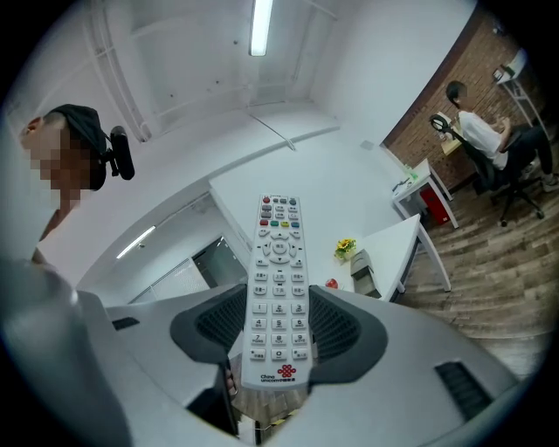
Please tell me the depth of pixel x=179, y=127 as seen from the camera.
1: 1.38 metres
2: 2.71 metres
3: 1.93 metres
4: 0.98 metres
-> 1
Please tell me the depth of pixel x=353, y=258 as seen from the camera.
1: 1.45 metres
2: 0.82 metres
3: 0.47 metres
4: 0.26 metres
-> 2
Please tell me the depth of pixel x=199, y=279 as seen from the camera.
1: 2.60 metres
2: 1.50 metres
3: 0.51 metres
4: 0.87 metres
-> 1
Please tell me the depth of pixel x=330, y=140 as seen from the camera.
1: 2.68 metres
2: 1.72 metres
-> 2
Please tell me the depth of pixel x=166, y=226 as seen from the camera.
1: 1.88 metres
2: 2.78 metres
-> 2
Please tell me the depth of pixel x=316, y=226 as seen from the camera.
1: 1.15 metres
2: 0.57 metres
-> 1
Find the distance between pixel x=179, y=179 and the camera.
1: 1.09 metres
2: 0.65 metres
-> 1
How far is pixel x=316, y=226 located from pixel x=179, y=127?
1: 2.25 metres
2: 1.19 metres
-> 1
